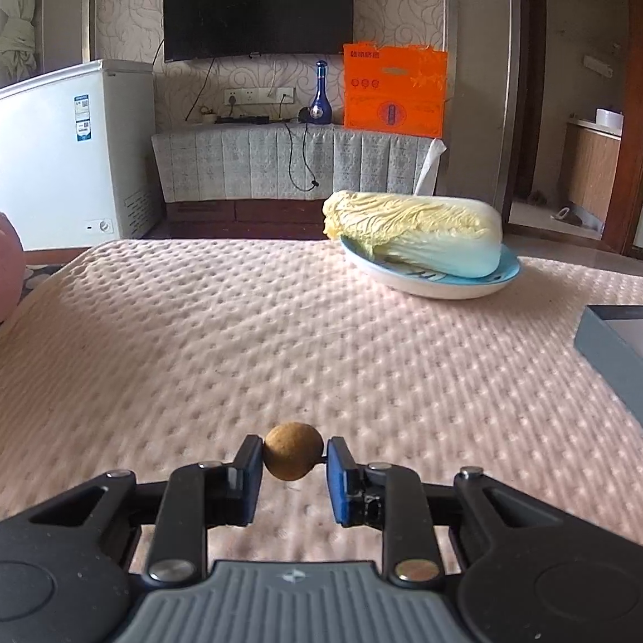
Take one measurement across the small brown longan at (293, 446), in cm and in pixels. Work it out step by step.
True size ~ 2.1 cm
Edge pixels: (293, 422), (293, 481)
Apparent size = 481 - 422 = 59 px
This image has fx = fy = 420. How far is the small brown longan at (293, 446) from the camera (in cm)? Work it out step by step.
Depth = focal length * true size / apparent size = 420 * 2.1 / 59 = 14.9 cm
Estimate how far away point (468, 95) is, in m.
1.66
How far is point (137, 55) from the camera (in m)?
1.68
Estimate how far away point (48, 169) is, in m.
1.44
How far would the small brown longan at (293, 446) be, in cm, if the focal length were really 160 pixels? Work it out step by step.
Depth = focal length * true size / apparent size = 160 * 2.1 / 59 = 5.7 cm
